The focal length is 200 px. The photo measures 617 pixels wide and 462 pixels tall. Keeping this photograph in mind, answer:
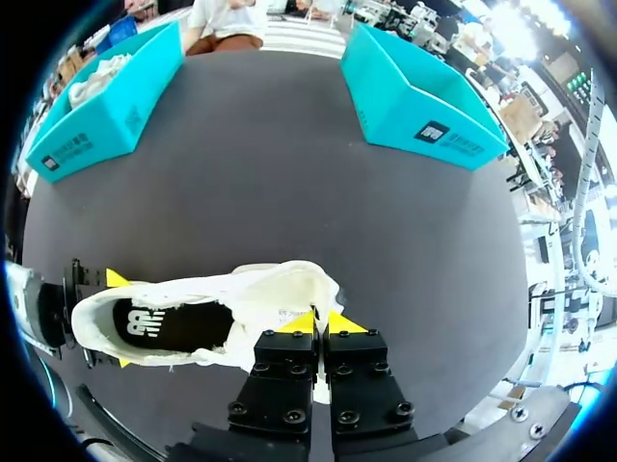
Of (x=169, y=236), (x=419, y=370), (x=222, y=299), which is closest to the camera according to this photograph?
(x=222, y=299)

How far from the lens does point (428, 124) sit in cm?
26.7

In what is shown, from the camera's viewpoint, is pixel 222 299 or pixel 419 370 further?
pixel 419 370

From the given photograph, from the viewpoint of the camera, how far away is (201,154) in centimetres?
24.0

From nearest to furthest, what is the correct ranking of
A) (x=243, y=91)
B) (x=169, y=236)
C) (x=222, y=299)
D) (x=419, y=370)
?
(x=222, y=299)
(x=169, y=236)
(x=419, y=370)
(x=243, y=91)

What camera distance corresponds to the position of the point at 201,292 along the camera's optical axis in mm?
159

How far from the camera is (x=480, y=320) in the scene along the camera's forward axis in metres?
0.31

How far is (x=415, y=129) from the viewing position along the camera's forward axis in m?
0.28

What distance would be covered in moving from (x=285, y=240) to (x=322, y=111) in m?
0.24

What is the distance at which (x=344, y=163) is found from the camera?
29.9 cm

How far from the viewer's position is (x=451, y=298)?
0.30 m

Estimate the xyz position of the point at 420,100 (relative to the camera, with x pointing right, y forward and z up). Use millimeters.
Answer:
(141, 216, 195)

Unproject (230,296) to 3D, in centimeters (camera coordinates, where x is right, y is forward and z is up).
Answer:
(-8.0, 16.1, -5.3)

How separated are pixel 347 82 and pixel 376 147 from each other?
196mm

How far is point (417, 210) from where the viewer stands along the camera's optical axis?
0.32 m

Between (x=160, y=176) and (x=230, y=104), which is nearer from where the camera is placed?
(x=160, y=176)

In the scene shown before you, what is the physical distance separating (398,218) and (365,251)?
82 mm

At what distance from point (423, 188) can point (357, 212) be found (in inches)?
6.27

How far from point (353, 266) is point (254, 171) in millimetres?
185

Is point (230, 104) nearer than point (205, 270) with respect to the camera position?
No

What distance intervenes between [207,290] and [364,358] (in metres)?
0.15

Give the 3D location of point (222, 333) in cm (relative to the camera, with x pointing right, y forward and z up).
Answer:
(-10.4, 17.6, -10.1)

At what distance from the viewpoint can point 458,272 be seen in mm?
318
